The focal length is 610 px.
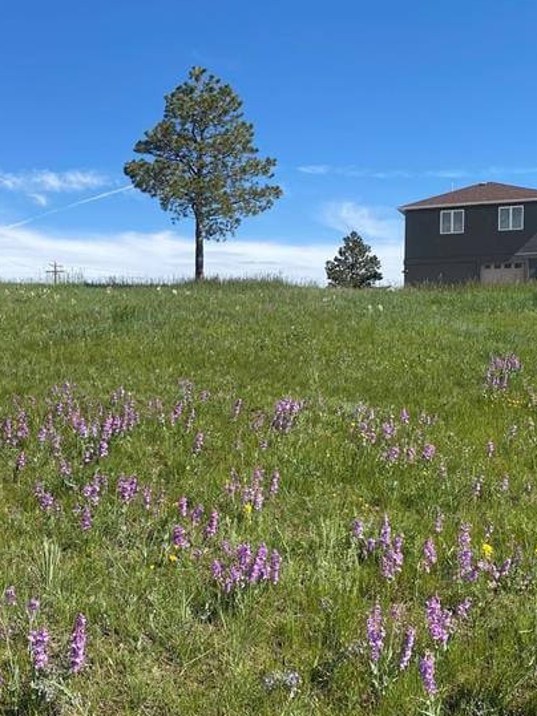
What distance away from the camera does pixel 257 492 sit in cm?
483

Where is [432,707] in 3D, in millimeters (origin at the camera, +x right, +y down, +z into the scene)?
(741, 1581, 2708)

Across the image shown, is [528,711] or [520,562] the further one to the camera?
[520,562]

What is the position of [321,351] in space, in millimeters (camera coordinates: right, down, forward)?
(876, -97, 10500)

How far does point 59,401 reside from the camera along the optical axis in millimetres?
6805

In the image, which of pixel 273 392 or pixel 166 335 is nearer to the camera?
pixel 273 392

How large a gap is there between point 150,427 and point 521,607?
3.96m

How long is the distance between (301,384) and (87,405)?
300 centimetres

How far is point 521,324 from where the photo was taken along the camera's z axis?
14.3 m

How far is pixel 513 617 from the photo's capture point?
3.57m

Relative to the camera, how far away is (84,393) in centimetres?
728

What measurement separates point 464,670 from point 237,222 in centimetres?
4272

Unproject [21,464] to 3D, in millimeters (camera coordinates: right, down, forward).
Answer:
(-2182, 940, 5222)

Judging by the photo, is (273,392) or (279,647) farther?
(273,392)

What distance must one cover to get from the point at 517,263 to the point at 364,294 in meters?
36.0

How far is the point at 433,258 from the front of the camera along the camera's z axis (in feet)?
182

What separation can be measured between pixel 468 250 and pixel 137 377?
50.9 meters

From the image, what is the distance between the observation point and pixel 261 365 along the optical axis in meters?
9.35

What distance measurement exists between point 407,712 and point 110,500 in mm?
2877

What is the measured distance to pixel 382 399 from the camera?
803 centimetres

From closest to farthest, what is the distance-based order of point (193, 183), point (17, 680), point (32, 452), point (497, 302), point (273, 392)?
point (17, 680) → point (32, 452) → point (273, 392) → point (497, 302) → point (193, 183)

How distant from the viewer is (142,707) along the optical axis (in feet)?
9.06

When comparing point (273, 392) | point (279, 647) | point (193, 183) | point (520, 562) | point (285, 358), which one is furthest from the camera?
point (193, 183)
